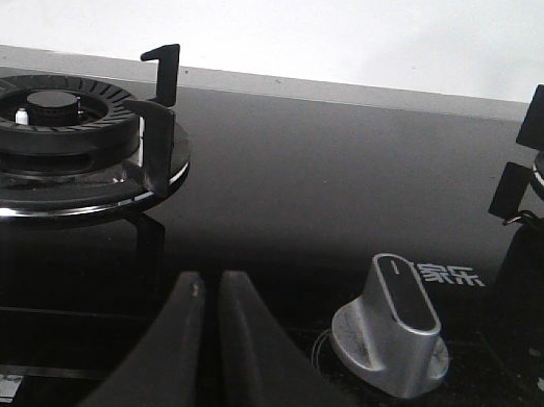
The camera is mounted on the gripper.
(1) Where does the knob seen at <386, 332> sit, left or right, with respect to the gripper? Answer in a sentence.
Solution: In the photo, the knob seen at <386, 332> is found to the right of the gripper.
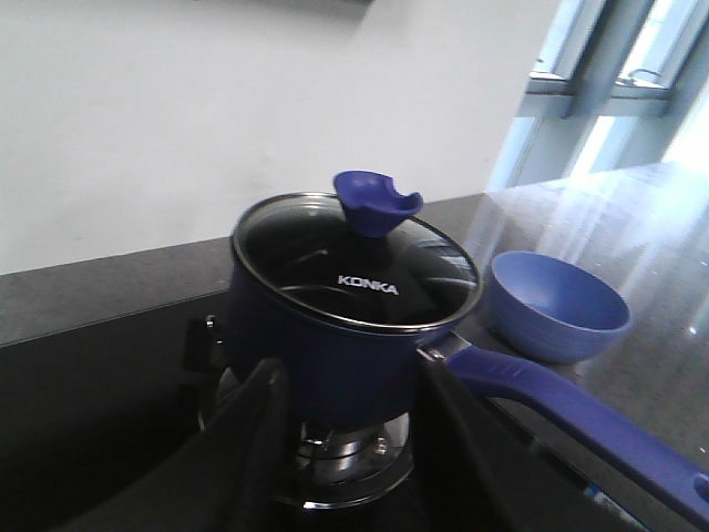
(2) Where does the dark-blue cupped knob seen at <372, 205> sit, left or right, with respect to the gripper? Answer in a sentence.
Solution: In the photo, the dark-blue cupped knob seen at <372, 205> is found to the right of the gripper.
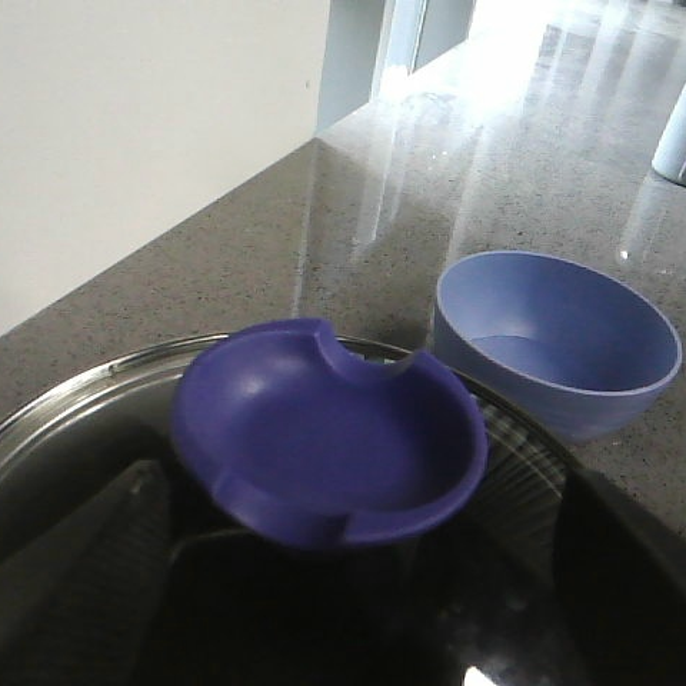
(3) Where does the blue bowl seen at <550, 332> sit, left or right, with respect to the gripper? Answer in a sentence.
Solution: In the photo, the blue bowl seen at <550, 332> is found to the right of the gripper.
